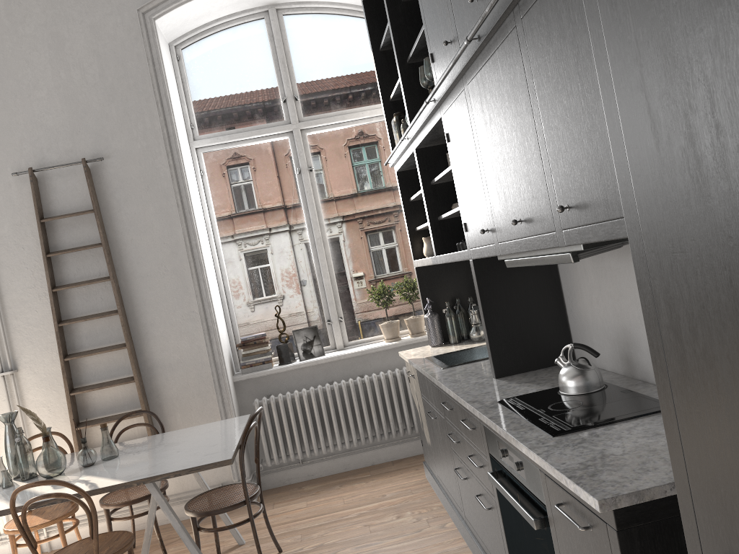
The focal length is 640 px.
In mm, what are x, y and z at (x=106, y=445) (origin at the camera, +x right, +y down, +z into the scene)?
(-1548, 959, 3767)

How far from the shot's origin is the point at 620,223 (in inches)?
62.5

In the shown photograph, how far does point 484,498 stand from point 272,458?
2.69 m

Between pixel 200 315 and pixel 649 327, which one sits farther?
pixel 200 315

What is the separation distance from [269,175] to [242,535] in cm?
283

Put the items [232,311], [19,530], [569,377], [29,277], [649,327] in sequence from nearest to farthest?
[649,327]
[569,377]
[19,530]
[29,277]
[232,311]

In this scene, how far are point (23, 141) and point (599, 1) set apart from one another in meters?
4.71

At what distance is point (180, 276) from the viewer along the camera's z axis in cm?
484

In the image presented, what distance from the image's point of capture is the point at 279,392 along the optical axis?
5185 mm

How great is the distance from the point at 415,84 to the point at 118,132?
93.2 inches

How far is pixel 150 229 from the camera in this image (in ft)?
15.8

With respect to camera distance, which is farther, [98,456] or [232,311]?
[232,311]

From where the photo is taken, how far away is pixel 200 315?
481 centimetres

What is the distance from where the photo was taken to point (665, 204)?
1.03 m

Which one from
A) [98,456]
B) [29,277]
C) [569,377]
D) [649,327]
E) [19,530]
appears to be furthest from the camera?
[29,277]

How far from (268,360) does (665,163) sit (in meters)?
4.41

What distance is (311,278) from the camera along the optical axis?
5443mm

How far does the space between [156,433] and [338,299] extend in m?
1.81

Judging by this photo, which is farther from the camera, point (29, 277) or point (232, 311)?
point (232, 311)

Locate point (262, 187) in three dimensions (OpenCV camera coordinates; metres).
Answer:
(-0.91, -0.81, 5.40)

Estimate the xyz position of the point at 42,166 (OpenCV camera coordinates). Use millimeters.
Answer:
(-2421, -857, 4745)

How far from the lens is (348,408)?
5.05m

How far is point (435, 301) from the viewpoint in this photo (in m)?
4.64
